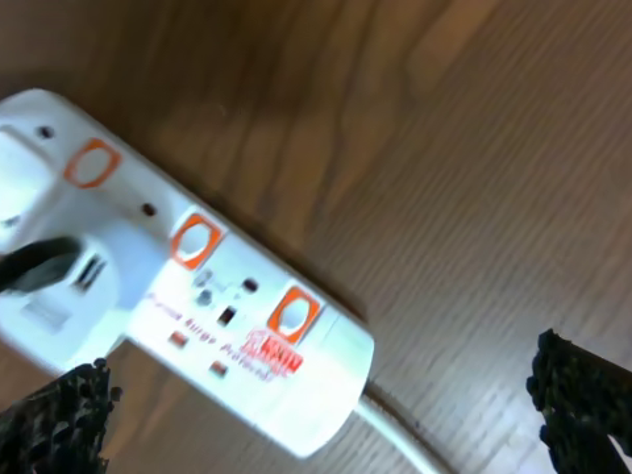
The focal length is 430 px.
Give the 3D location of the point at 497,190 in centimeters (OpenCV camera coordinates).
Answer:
(8.6, -2.2, 20.5)

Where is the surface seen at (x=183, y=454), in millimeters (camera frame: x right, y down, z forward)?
(-71, 116, 224)

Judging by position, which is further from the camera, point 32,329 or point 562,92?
point 562,92

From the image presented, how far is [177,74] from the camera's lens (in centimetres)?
19.8

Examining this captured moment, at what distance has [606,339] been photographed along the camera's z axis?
215 millimetres

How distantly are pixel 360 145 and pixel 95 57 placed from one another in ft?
0.432

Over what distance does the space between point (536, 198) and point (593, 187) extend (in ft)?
0.088

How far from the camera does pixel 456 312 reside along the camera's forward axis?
0.213 m

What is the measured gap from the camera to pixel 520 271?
21.1 centimetres

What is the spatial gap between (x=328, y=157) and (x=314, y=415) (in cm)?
11.9

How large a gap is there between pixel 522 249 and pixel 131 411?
21.5cm

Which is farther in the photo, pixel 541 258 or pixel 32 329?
pixel 541 258

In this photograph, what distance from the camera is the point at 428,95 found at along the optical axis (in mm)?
200

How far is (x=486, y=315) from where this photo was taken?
0.214 metres

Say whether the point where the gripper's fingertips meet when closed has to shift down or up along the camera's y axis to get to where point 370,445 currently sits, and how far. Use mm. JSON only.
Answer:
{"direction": "down", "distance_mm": 74}

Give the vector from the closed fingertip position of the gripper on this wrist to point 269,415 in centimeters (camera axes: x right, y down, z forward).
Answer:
(-1.8, 4.7, 10.0)

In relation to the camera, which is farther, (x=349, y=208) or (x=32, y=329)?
(x=349, y=208)

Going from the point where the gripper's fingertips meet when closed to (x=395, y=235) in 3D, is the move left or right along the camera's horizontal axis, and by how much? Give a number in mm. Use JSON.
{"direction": "right", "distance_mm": 42}

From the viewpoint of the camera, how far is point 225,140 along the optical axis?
202 mm

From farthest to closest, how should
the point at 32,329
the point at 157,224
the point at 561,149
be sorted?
1. the point at 561,149
2. the point at 157,224
3. the point at 32,329

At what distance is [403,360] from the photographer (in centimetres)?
21.7

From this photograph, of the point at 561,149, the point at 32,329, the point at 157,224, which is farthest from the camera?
the point at 561,149

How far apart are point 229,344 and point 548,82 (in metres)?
0.188

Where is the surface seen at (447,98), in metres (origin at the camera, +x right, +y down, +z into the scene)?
(0.061, -0.065, 0.200)

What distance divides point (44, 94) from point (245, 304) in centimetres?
12.8

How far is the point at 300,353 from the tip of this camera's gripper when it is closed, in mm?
95

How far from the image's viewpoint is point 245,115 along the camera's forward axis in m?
0.201
